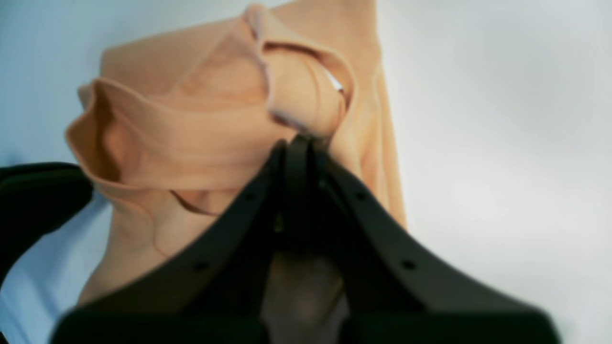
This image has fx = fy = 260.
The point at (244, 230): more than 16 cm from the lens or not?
No
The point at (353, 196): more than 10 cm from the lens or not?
No
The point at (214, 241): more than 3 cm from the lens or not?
Yes
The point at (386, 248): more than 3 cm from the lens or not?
Yes
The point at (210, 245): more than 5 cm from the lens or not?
Yes
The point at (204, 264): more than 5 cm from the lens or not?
Yes
